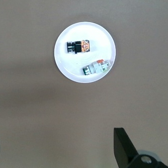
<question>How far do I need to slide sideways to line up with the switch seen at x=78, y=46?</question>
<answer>4.2 cm to the right to line up with the switch seen at x=78, y=46.</answer>
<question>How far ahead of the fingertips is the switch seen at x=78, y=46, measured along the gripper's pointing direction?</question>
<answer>41.7 cm more.</answer>
